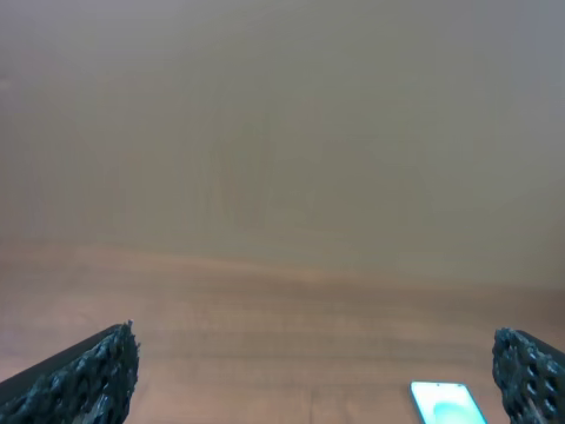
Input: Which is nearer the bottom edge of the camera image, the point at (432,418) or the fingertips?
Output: the point at (432,418)
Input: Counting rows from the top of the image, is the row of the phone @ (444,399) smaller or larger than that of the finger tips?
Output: larger
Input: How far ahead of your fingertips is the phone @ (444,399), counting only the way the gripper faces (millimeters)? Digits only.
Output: 211
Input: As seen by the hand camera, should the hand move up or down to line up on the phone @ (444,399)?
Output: down
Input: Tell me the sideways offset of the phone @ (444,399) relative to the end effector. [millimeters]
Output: 132 to the right
